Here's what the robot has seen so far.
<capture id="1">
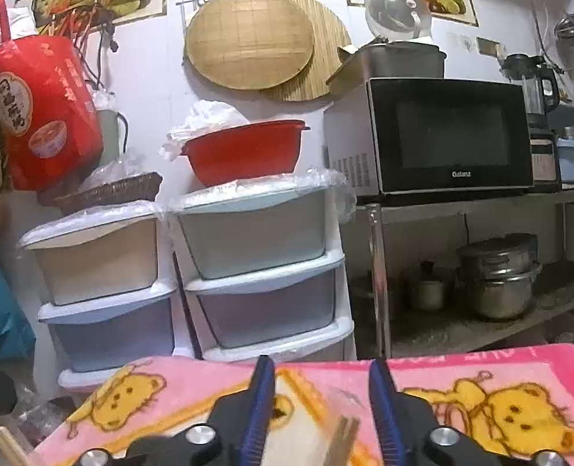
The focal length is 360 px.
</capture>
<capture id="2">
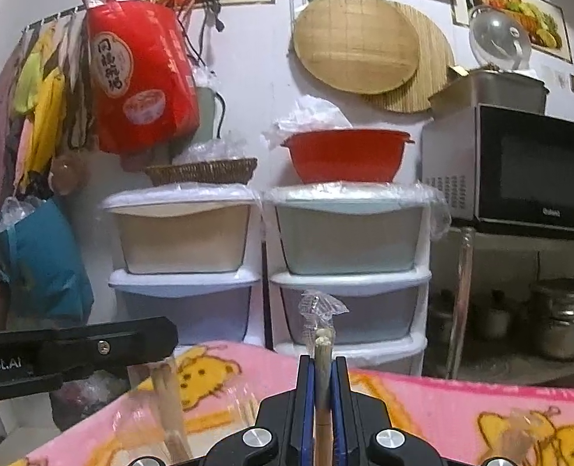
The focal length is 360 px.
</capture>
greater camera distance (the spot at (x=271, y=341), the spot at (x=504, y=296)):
the spot at (x=504, y=296)
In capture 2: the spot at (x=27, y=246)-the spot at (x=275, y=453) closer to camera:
the spot at (x=275, y=453)
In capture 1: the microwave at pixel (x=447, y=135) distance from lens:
70.3 centimeters
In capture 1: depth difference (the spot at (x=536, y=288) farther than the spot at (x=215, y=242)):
32.0 centimeters
